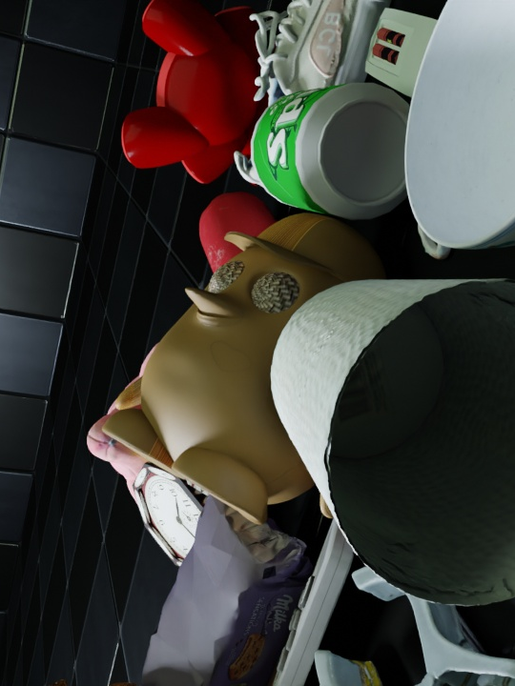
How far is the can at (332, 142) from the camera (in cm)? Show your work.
Endpoints: (234, 156), (403, 156)
Physical size ≈ 11.9 cm
Size in pixels = 403 - 234 = 169 px
Focal length ≈ 880 px
Depth = focal length · physical size / size in pixels = 880 · 11.9 / 169 = 62.0 cm
